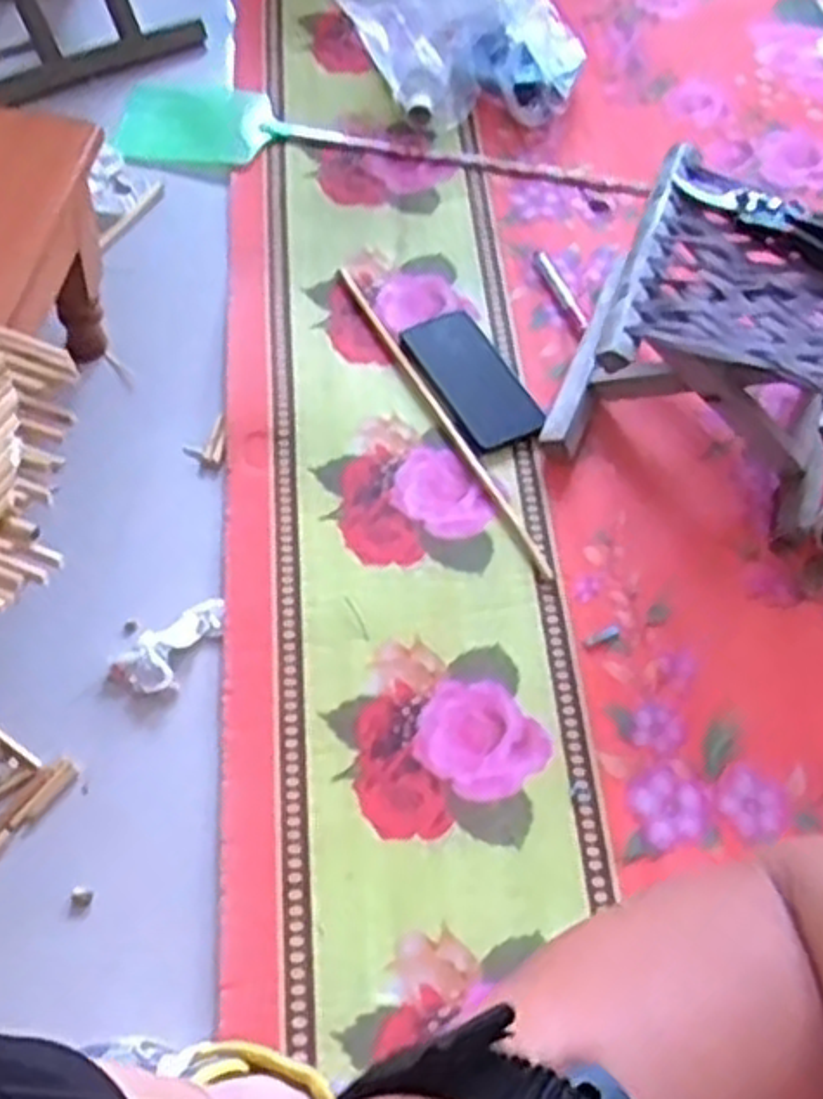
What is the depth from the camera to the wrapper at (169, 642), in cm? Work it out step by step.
Edge pixels: (216, 598), (135, 694)
Actual size parallel to the image plane ≈ 10.2 cm
Size in pixels = √((216 − 135)² + (694 − 598)²) = 126 px
Focal length ≈ 1080 px
Distance from the camera = focal length × actual size ÷ size in pixels = 1080 × 10.2 ÷ 126 = 87.4 cm
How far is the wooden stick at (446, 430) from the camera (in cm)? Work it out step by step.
Edge pixels: (339, 269), (553, 578)
Actual size parallel to the image plane ≈ 35.5 cm
Size in pixels = √((553 − 339)² + (578 − 269)²) = 376 px
Distance from the camera = focal length × actual size ÷ size in pixels = 1080 × 35.5 ÷ 376 = 102.0 cm
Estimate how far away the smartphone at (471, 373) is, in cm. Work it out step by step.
Edge pixels: (429, 318), (518, 443)
Actual size parallel to the image plane ≈ 14.7 cm
Size in pixels = √((518 − 429)² + (443 − 318)²) = 153 px
Distance from the camera = focal length × actual size ÷ size in pixels = 1080 × 14.7 ÷ 153 = 103.8 cm
